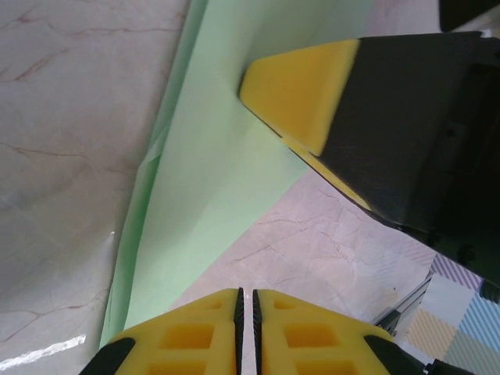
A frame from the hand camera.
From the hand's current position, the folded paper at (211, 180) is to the left.
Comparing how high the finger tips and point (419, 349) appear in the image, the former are higher.
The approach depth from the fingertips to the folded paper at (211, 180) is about 4 centimetres.
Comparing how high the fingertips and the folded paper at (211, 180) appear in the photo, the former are lower.
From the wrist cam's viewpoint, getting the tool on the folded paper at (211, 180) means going up.
